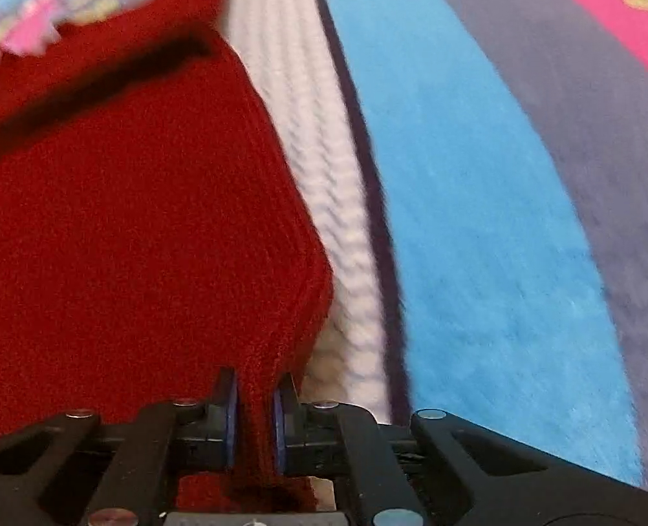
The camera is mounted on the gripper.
measured depth of the spot at pixel [619, 182] - 238 millimeters
the spot at pixel [349, 279] z-depth - 236 millimeters
the spot at pixel [211, 224] camera distance - 260 millimeters
the spot at pixel [583, 329] ↔ the spot at pixel [619, 182] distance - 98 millimeters
